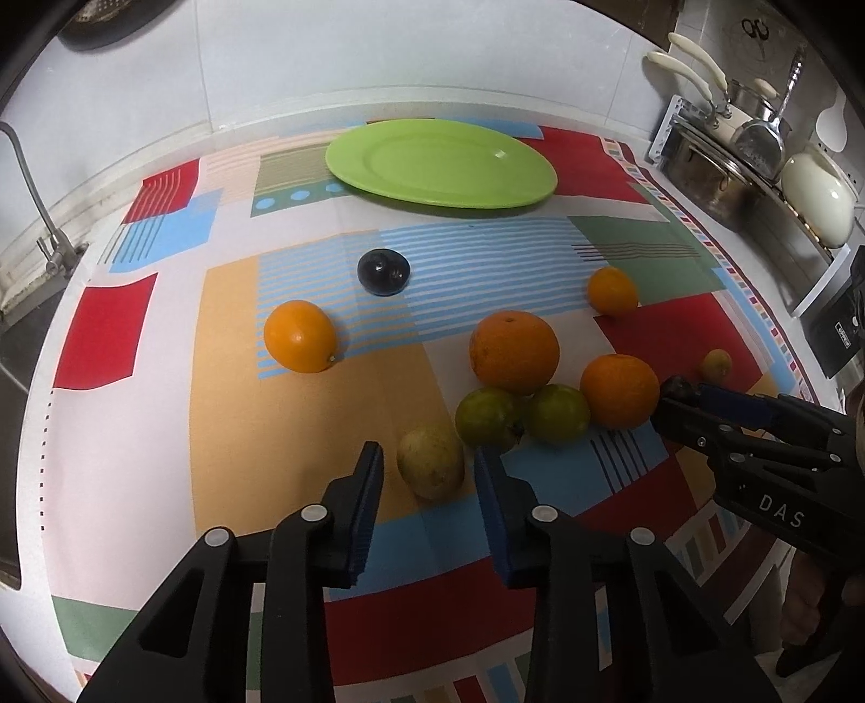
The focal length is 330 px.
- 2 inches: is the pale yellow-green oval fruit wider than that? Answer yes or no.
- no
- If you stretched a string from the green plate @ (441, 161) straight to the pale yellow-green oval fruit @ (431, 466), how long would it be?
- Just about 11.5 inches.
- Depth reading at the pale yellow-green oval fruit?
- Maybe 4.2 inches.
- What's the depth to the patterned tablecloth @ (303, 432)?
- 5.5 inches from the camera.
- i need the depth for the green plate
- I'd estimate 11.0 inches.
